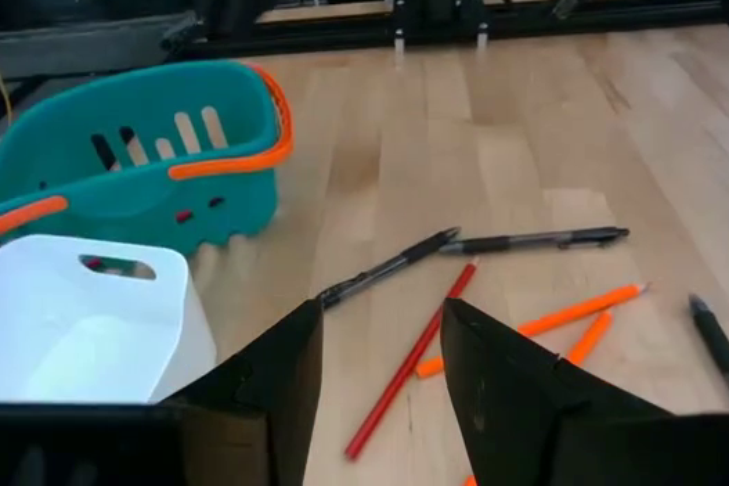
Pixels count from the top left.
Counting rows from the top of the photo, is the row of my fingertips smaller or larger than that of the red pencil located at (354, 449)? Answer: smaller
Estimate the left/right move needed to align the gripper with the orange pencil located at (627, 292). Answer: right by 18.2 cm
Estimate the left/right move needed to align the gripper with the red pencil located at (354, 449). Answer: left by 0.5 cm
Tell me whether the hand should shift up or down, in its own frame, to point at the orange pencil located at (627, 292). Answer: down
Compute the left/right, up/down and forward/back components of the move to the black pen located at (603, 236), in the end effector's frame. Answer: right by 18.5 cm; down by 5.6 cm; forward by 22.1 cm
